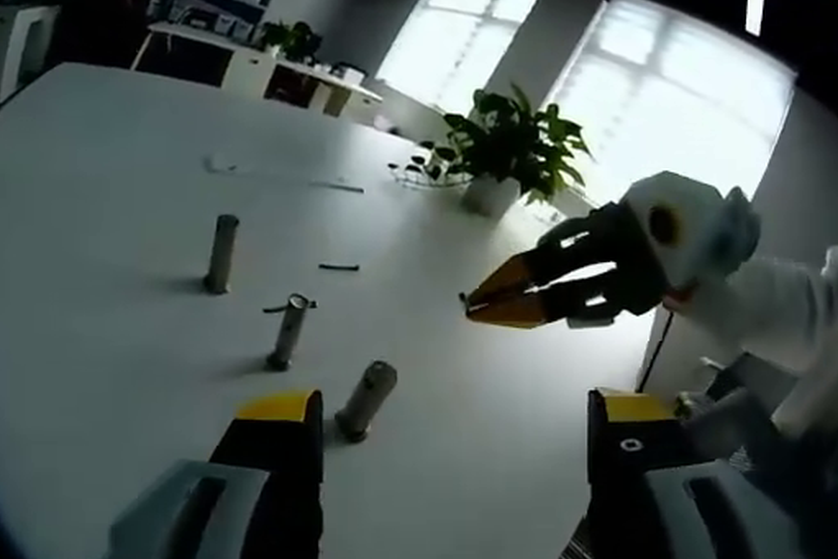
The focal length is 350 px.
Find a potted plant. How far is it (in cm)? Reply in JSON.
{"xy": [512, 146], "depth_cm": 86.2}
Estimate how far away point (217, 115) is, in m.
0.587
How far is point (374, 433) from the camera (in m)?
0.217
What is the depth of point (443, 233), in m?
0.649
